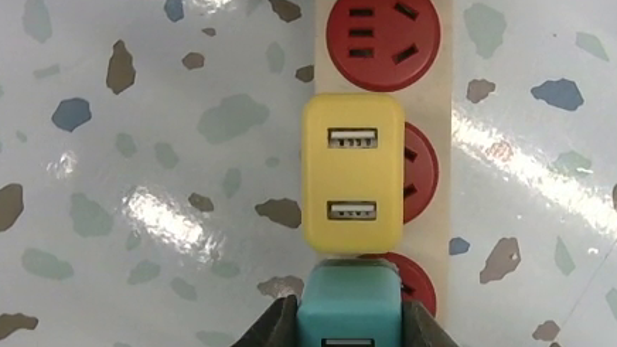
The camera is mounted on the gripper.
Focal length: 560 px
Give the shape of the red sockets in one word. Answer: Round
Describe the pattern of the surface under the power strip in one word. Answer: Terrazzo
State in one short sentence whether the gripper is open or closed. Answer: The gripper is closed around a teal block.
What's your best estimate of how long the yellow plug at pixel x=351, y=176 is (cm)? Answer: 3.9
